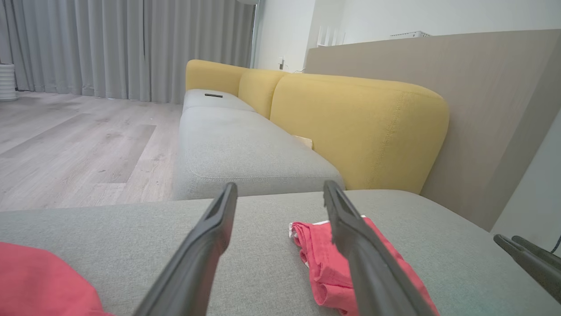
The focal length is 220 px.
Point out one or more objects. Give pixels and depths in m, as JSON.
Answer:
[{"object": "yellow backrest", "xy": [360, 128], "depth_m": 0.811}]

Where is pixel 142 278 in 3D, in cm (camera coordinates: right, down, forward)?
(-15.6, 13.6, 23.5)

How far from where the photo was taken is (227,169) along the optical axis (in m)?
0.64

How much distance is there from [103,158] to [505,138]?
190.5 centimetres

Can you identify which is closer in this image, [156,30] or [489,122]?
[489,122]

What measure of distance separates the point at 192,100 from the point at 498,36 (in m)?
1.76

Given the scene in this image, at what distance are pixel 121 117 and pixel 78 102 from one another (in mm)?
867

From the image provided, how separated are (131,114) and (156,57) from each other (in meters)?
1.18

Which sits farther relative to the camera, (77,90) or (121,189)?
(77,90)

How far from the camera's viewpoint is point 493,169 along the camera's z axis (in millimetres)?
688

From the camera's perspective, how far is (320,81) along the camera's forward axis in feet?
3.72

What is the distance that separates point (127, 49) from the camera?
2951mm

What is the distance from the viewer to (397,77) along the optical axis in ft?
3.44

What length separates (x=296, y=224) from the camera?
31.1 cm

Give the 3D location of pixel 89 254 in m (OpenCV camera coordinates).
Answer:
(-0.238, 0.120, 0.255)

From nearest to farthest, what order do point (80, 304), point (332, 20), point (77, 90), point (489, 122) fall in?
point (80, 304) < point (489, 122) < point (332, 20) < point (77, 90)

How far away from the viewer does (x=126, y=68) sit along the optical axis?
119.50 inches

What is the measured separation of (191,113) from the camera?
1.28 meters
